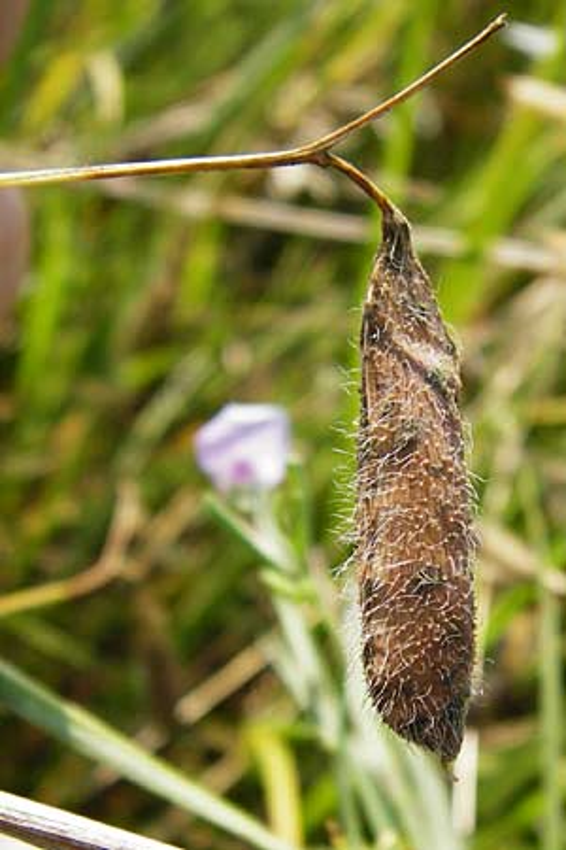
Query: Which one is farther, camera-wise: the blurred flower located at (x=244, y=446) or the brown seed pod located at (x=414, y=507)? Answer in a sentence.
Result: Out of the blurred flower located at (x=244, y=446) and the brown seed pod located at (x=414, y=507), the one further from the camera is the blurred flower.
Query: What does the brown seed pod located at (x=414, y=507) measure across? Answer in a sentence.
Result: Edge to edge, the brown seed pod located at (x=414, y=507) spans 0.007 m.
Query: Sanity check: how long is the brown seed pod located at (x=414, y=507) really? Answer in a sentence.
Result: Based on the photo, the length of the brown seed pod located at (x=414, y=507) is estimated at 0.033 m.
